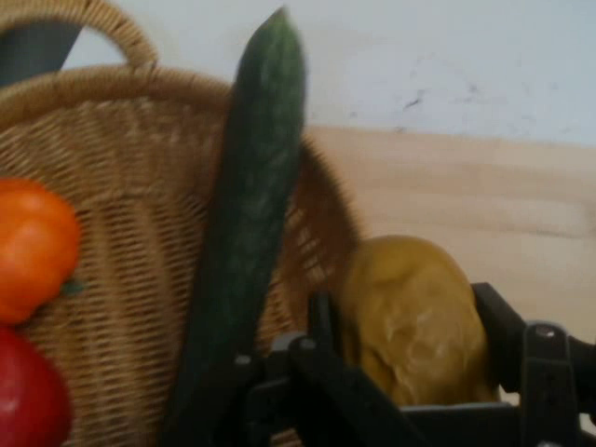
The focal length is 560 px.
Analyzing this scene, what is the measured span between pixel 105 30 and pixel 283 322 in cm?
20.6

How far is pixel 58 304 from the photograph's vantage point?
12.73 inches

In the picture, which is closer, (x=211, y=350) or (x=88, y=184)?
(x=211, y=350)

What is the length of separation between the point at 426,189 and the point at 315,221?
0.10 metres

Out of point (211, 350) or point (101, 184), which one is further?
point (101, 184)

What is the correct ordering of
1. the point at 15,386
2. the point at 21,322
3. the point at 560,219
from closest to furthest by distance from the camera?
1. the point at 15,386
2. the point at 21,322
3. the point at 560,219

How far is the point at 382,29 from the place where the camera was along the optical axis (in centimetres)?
42.6

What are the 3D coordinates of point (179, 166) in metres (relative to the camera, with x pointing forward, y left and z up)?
(0.357, 0.076, 0.036)

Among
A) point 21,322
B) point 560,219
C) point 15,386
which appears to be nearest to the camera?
point 15,386

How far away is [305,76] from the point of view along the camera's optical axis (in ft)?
0.92

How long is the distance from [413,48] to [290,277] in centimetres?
20.6

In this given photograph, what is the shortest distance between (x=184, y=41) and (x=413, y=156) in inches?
7.26

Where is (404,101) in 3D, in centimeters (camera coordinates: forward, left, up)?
(40.2, -7.5, 8.7)

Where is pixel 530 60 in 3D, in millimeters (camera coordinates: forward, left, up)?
(422, -172, 121)

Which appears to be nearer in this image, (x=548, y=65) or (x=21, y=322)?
(x=21, y=322)

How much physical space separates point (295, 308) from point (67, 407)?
0.416ft

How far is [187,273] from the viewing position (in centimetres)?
33.5

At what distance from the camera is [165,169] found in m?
0.36

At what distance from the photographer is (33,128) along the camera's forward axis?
1.113 ft

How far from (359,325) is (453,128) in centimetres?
27.1

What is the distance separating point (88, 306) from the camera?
324mm

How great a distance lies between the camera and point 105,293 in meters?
0.33

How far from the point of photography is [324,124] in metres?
0.39
